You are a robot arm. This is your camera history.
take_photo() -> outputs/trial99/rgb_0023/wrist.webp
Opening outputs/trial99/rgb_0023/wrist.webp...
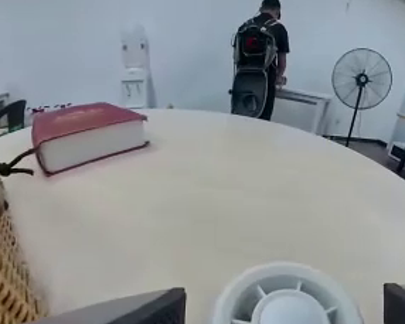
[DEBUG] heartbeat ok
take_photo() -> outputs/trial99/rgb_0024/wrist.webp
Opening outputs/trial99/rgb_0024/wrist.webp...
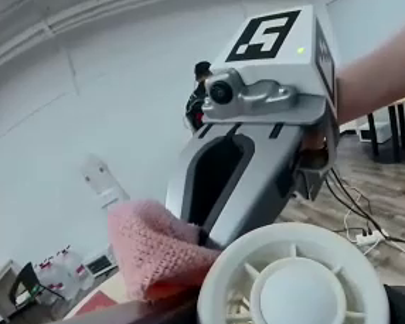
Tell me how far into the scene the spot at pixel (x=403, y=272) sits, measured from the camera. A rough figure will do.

approximately 0.7 m

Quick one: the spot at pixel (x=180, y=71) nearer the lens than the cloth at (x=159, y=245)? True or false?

false

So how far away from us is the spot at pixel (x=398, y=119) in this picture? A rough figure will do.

approximately 1.9 m

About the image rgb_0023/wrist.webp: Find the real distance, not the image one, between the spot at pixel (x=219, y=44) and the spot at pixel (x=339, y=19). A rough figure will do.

approximately 1.7 m

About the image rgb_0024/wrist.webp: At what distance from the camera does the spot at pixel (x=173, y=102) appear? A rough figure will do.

approximately 2.9 m

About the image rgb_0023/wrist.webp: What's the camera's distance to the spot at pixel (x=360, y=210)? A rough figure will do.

approximately 0.2 m

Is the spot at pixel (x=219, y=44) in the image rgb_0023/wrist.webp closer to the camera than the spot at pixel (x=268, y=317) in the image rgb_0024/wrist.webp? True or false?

false

